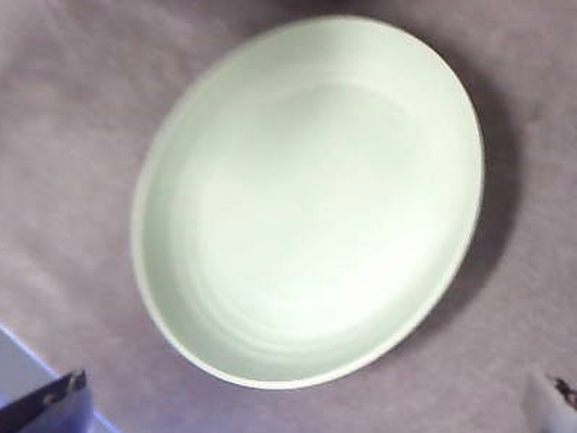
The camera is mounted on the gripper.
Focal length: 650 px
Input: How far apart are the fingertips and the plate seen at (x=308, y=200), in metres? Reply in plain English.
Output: Around 0.224 m, I'd say.
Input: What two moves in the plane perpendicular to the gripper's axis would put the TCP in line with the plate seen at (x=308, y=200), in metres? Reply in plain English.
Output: Move 0.001 m to the left and 0.023 m down.
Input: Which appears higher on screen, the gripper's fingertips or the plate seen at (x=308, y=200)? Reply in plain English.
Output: The plate seen at (x=308, y=200) is higher in the photo.
